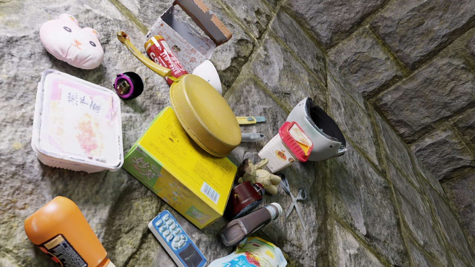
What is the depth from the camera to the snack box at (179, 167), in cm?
68.8
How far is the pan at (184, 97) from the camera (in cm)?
74.3
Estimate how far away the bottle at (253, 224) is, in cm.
74.3
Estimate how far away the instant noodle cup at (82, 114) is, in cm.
56.3
